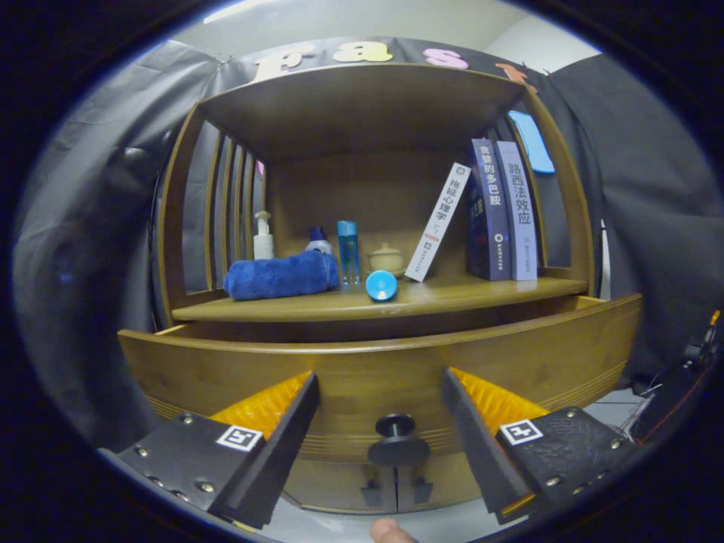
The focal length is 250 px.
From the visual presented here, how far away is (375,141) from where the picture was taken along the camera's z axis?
1.690 ft

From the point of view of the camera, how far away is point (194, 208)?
0.581 metres

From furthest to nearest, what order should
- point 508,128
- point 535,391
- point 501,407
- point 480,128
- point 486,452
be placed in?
1. point 480,128
2. point 508,128
3. point 535,391
4. point 501,407
5. point 486,452

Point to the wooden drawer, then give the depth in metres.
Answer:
[554, 354], 0.134 metres

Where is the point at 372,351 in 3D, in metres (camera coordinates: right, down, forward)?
(0.006, 0.054, 0.139)

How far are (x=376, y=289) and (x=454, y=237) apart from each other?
388mm

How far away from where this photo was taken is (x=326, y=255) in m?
0.380

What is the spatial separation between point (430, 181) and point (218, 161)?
0.482 m

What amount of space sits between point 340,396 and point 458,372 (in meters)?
0.076

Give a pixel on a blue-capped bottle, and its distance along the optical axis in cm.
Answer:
[318,239], 52.2 cm

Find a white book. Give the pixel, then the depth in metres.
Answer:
(438,223), 0.399 metres

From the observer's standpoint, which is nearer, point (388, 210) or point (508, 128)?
point (508, 128)

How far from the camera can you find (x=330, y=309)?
23.9 centimetres

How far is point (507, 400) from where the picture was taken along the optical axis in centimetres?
8.9

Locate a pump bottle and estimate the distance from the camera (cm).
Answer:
(262,237), 48.5 cm

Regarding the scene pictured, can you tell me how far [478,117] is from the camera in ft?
1.219

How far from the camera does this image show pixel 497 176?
32.2 centimetres

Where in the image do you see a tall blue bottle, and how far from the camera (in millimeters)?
(348, 253), 499 millimeters

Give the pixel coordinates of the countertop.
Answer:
(495, 288)

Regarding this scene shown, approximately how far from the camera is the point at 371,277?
246 mm

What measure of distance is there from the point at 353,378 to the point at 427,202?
53.3 cm

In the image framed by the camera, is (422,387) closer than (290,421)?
No

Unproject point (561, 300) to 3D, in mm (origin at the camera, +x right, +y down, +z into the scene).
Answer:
(254, 40, 238)
